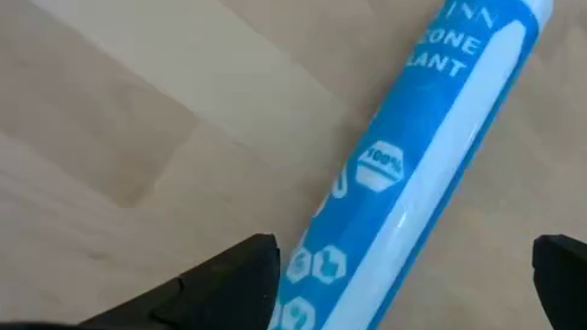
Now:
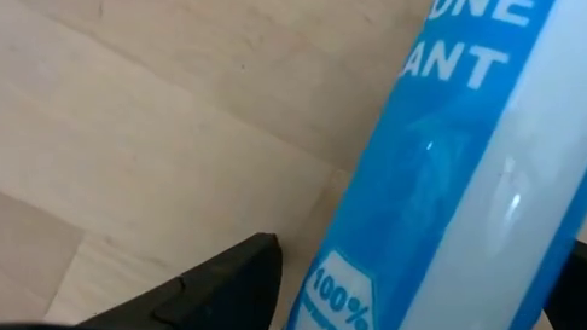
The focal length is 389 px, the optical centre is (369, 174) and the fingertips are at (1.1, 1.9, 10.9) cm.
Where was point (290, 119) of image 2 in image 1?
[331, 77]
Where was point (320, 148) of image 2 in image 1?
[345, 96]
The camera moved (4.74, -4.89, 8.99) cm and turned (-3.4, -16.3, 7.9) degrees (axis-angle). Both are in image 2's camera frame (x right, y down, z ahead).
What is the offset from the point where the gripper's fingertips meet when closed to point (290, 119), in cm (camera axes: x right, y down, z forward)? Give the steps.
In image 1: (331, 77)
Lens distortion: small
Corrected for the turn = (331, 77) rotated by (3.4, 16.3, -7.9) degrees = (428, 50)
Disparity in x = 428 − 290 = 138 px
Pixels from centre = 428 − 369 = 59 px
Depth = (focal length × move right − pixels from centre × move ahead) ÷ disparity = (389 × 4.74 − 59 × 8.99) ÷ 138 = (1843.86 − 530.41) ÷ 138 = 1313.45 ÷ 138 = 9.5 cm
Right of the camera = (x − centre x) × depth ÷ focal length = (290 − 369) × 9.5 ÷ 389 = -1.9 cm
Down from the camera = (y − centre y) × depth ÷ focal length = (119 − 174) × 9.5 ÷ 389 = -1.3 cm
Offset = (right, down, depth) − fingertips = (-1.9, -1.3, 9.5) − (1.1, 1.9, 10.9) = (-3.0, -3.2, -1.4) cm
Between the fingers? no
